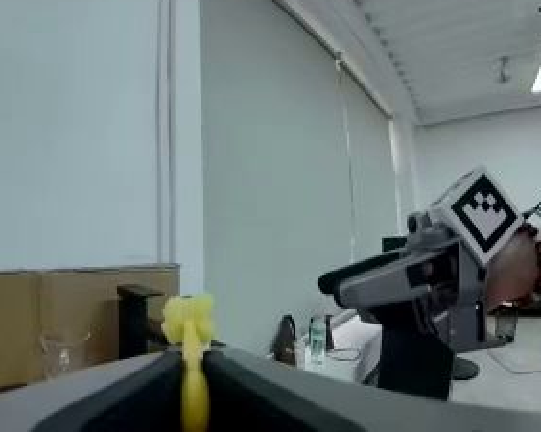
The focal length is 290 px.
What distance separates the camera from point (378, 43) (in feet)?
9.11

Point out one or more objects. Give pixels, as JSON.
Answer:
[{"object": "yellow brush", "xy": [188, 336]}]

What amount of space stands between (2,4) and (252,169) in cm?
109.1

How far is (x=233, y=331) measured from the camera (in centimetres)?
113.8

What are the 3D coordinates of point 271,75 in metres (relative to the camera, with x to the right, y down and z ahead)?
(0.032, -0.772, 1.537)

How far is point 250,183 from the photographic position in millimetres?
1292

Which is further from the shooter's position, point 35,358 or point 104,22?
point 104,22

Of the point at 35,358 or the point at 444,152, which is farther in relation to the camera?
the point at 444,152

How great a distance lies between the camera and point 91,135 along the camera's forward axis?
512 millimetres

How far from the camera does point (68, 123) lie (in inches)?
18.48

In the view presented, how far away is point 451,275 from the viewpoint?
25.1 centimetres

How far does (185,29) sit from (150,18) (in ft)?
0.36

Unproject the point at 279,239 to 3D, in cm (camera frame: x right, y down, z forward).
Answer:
(4.4, 11.3, 145.4)

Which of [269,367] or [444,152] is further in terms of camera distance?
[444,152]

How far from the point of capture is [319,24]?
2.04 metres

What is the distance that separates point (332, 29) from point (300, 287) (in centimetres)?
199.6

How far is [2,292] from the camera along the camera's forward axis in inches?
12.94

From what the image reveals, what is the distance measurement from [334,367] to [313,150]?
1248 mm
